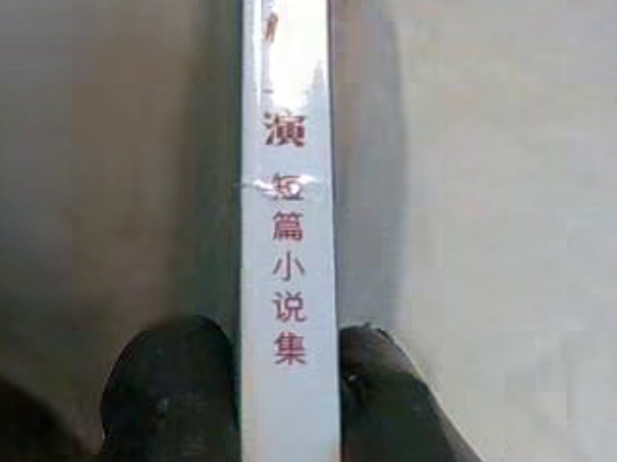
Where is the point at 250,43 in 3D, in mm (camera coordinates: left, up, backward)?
(7, 20, -89)

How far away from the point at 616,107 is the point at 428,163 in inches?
6.61

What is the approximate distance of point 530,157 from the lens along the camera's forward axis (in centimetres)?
55.7

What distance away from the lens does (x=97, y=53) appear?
21.6cm

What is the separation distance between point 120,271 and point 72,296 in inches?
0.57

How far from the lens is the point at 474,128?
23.01 inches

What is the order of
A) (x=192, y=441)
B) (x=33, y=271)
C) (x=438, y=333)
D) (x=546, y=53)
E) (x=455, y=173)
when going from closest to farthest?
(x=192, y=441)
(x=33, y=271)
(x=438, y=333)
(x=455, y=173)
(x=546, y=53)

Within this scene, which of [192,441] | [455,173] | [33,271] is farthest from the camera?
[455,173]

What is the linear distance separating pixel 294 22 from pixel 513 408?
32.1cm

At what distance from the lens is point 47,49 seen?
8.24 inches

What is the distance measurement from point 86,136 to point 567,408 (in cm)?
27.2

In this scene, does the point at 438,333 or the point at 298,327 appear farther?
the point at 438,333

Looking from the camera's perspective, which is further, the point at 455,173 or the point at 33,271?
the point at 455,173

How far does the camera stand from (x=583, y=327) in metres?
0.42

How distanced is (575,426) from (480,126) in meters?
0.27

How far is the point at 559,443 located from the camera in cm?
36.5

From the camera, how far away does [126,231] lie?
0.21m

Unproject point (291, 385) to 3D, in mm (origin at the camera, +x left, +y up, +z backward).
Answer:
(2, -14, -73)

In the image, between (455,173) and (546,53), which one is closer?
(455,173)

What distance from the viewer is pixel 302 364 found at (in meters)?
0.07

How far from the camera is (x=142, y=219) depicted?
0.21m

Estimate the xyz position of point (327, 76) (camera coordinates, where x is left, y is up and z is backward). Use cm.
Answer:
(-0.2, 1.7, -8.9)
